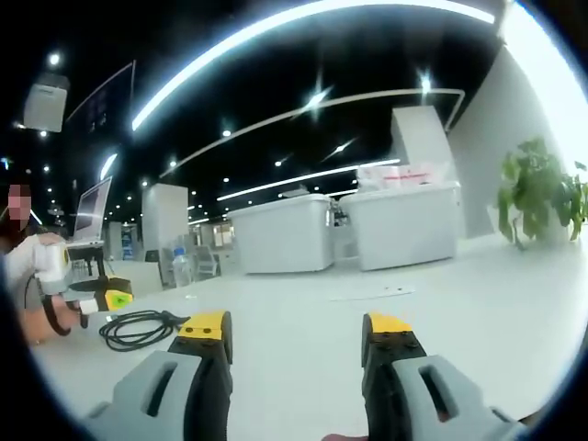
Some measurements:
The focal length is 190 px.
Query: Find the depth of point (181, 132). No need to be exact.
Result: Roughly 2730 millimetres from the viewpoint.
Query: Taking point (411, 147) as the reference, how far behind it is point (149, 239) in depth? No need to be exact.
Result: It's 1358 millimetres farther away.
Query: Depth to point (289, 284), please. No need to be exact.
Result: Maybe 569 millimetres.
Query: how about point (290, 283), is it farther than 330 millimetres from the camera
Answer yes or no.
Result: Yes
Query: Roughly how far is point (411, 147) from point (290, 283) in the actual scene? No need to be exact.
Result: Around 2616 millimetres, point to point.
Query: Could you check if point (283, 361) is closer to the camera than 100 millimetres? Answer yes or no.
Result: No
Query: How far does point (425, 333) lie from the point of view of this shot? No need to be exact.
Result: That's 178 millimetres.
